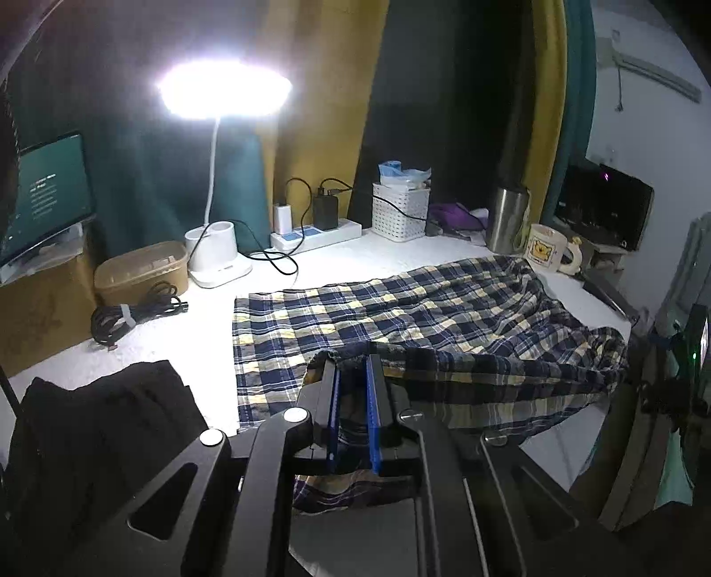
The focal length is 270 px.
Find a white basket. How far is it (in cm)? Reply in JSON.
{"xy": [391, 225], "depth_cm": 56.6}
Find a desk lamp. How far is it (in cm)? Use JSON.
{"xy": [201, 88], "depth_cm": 19.5}
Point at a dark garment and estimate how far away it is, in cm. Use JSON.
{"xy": [141, 427], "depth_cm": 16.2}
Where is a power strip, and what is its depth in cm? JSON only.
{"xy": [349, 229], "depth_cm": 56.3}
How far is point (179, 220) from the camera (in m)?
0.387
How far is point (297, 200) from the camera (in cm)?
51.6
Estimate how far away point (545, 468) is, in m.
0.166
